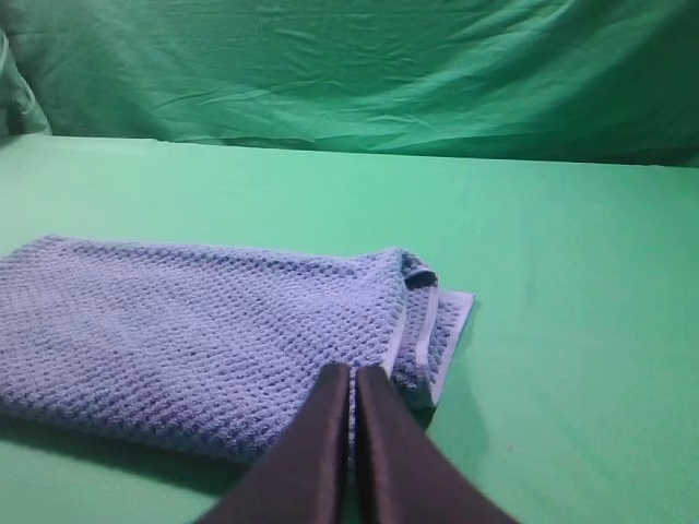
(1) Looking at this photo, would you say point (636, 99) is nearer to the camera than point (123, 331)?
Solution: No
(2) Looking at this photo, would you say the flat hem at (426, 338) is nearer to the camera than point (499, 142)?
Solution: Yes
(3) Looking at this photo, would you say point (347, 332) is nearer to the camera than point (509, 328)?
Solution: Yes
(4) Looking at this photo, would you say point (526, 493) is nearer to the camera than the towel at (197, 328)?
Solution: Yes
